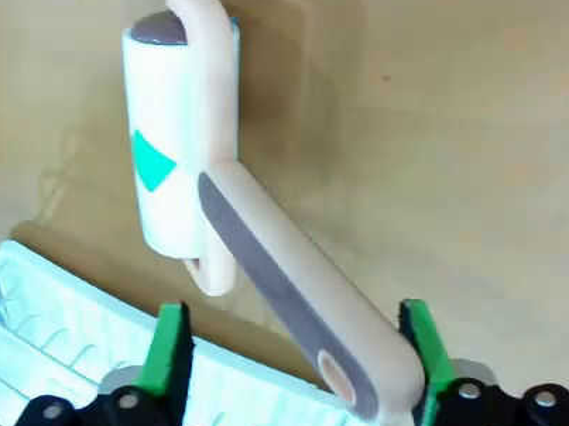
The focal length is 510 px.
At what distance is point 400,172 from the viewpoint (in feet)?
0.718

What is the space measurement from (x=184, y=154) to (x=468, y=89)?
0.114 metres

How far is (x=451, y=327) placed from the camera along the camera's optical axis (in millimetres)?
265

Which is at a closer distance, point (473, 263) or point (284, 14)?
point (284, 14)

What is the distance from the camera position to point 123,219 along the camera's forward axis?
30.5 cm

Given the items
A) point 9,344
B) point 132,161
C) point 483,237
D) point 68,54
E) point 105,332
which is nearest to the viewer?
point 483,237

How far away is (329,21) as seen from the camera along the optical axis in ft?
0.617

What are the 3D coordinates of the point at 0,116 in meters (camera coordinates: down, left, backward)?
(-0.059, 0.187, -0.295)

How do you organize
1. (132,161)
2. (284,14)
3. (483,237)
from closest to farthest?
(284,14) → (483,237) → (132,161)

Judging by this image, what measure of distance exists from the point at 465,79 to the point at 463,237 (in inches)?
3.08

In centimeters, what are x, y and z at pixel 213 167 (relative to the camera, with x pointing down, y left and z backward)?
(-1.7, 2.6, -18.8)

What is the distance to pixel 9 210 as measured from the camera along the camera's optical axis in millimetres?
353

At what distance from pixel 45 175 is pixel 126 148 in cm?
8.3

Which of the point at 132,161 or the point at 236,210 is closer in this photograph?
the point at 236,210

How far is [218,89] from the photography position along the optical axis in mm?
175

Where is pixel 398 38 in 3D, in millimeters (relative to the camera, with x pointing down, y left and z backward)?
(-66, -43, -183)

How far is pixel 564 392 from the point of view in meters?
0.093

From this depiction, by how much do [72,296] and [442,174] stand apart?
0.265 metres

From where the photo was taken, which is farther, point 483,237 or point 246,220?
point 483,237

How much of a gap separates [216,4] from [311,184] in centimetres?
10.0

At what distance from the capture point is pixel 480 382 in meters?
0.103

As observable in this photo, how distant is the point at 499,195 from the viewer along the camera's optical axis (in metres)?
0.207

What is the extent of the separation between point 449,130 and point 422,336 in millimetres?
101
